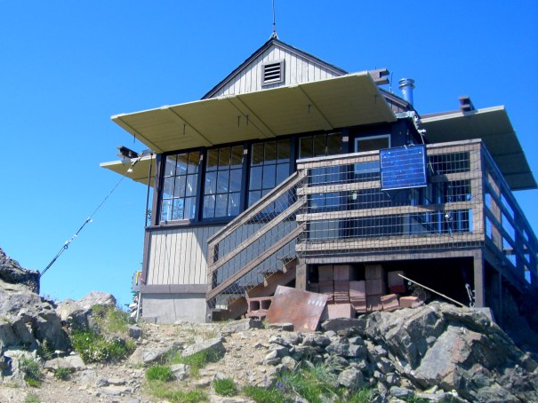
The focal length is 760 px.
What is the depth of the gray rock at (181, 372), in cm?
977.3
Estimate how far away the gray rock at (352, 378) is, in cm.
977.3
